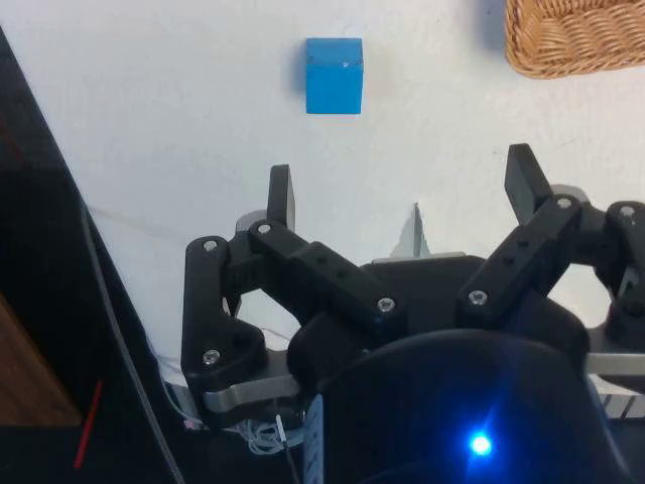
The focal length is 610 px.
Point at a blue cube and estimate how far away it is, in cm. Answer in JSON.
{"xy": [335, 75], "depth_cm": 52.8}
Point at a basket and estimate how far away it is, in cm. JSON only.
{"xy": [574, 36], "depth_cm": 51.7}
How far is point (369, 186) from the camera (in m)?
0.68
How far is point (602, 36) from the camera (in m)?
0.51
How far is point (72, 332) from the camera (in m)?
1.28
